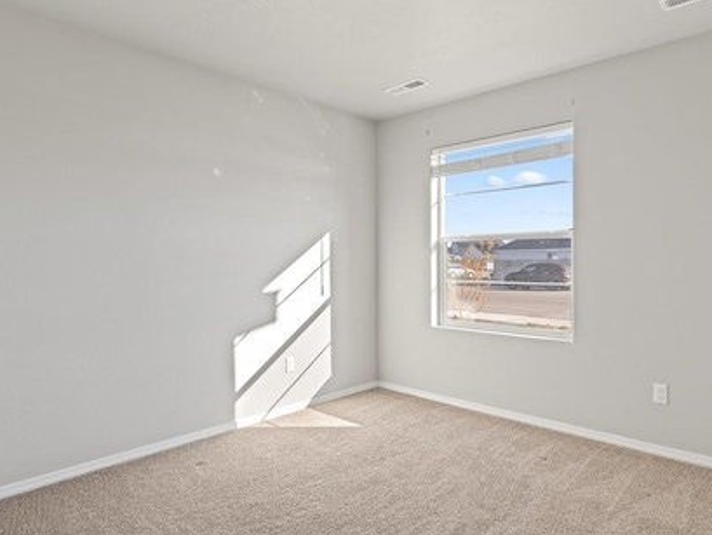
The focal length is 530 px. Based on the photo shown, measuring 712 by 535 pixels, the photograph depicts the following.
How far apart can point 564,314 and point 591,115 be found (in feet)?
4.60

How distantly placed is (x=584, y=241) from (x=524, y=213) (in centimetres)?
57

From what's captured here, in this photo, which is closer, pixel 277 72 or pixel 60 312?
pixel 60 312

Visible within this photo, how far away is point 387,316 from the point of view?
4.95 m

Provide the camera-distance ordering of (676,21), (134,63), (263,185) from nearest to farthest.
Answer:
1. (676,21)
2. (134,63)
3. (263,185)

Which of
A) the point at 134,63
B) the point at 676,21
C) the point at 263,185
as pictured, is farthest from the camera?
the point at 263,185

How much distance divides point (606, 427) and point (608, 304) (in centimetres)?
82

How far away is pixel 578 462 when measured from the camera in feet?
10.3

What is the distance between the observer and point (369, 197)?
4.95 m

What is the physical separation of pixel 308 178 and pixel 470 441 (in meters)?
2.40

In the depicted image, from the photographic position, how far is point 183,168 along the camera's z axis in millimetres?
3640

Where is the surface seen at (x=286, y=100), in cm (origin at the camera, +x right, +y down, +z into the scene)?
(-54, -133, 426)

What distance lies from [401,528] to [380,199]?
312 centimetres

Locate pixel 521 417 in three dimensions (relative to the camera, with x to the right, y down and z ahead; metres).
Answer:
(1.24, 1.12, 3.92)

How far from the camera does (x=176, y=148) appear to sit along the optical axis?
361cm

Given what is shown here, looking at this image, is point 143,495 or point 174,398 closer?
point 143,495

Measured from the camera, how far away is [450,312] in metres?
4.58

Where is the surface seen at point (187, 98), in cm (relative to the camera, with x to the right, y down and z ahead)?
(-113, -114, 365)

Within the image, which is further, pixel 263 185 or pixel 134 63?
pixel 263 185

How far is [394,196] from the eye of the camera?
15.9 feet

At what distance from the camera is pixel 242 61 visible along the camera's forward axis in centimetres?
361

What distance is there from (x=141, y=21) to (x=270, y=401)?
2734 mm

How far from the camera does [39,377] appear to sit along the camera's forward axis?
3041 millimetres
